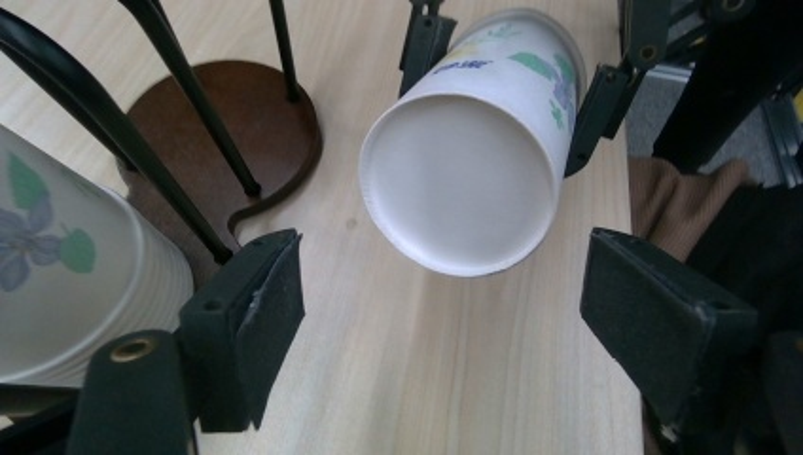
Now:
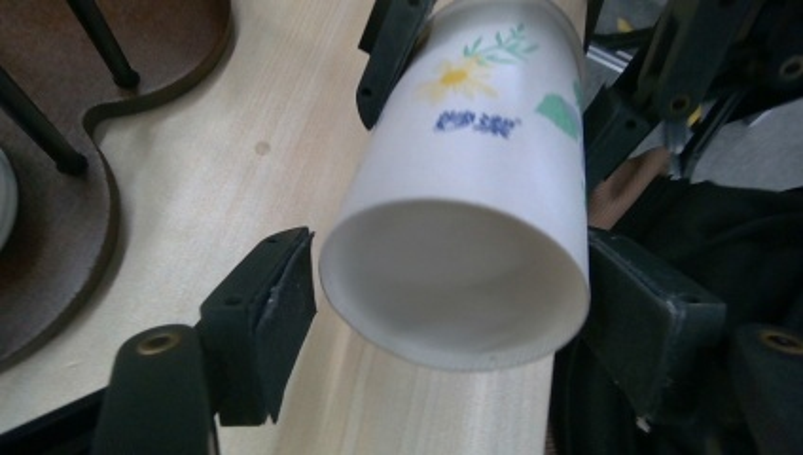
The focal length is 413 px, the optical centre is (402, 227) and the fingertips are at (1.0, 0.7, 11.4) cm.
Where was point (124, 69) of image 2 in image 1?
[250, 182]
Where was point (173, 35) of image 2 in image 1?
[280, 151]
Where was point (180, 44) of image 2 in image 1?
[285, 157]
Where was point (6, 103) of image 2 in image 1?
[184, 214]
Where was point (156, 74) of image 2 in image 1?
[271, 182]
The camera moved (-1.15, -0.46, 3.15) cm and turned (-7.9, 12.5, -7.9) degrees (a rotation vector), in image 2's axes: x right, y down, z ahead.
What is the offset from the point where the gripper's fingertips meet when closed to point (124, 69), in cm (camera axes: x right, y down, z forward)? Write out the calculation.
Same point in image 1: (250, 182)
Lens distortion: small, but the point shifts too little to triangulate reliably
Estimated depth ≈ 14.3 cm
Right of the camera ≈ -9.8 cm
Down from the camera ≈ -5.6 cm
Offset = (right, down, depth) - fingertips = (-9.8, -5.6, 14.3) - (1.0, 0.7, 11.4) = (-10.8, -6.3, 2.9) cm
Between the fingers? no
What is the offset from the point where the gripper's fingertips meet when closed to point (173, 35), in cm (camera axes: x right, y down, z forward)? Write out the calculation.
Same point in image 1: (280, 151)
Lens distortion: small, but the point shifts too little to triangulate reliably
Estimated depth ≈ 16.3 cm
Right of the camera = (x - centre x) × depth / focal length = (173 - 402) × 16.3 / 413 = -9.0 cm
Down from the camera = (y - centre y) × depth / focal length = (35 - 227) × 16.3 / 413 = -7.6 cm
Offset = (right, down, depth) - fingertips = (-9.0, -7.6, 16.3) - (1.0, 0.7, 11.4) = (-10.0, -8.3, 4.9) cm
Between the fingers? no
